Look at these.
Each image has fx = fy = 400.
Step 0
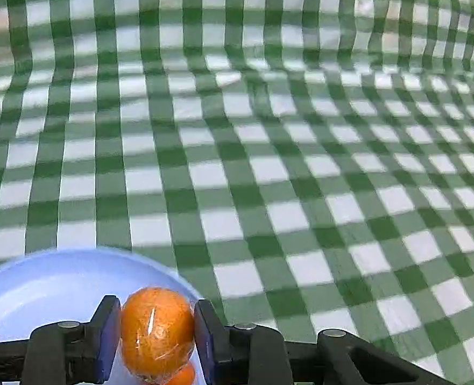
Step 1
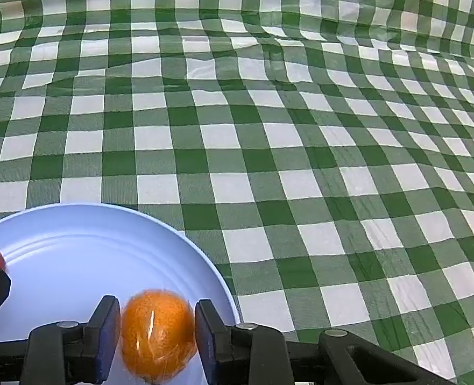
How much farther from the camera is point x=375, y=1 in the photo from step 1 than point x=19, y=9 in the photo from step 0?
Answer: 108 millimetres
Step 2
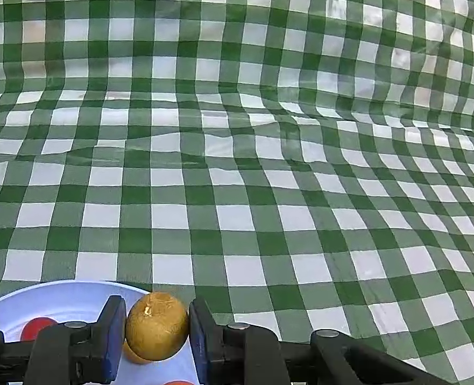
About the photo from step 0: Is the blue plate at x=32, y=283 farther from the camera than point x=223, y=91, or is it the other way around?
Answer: Point x=223, y=91
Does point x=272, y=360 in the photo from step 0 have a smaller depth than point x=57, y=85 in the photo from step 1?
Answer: Yes
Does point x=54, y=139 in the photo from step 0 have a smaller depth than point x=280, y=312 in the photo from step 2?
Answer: No
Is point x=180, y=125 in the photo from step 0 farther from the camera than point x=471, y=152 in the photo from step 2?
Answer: No
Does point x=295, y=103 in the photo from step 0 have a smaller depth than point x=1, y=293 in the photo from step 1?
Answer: No
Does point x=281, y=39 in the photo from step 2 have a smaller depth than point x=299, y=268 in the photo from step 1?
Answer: No
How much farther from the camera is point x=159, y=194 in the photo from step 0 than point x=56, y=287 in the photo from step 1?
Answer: 120 millimetres
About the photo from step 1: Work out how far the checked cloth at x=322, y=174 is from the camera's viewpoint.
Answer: 360 millimetres
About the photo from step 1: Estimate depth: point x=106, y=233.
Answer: 264 millimetres
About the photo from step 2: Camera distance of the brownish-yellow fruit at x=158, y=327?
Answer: 122 millimetres
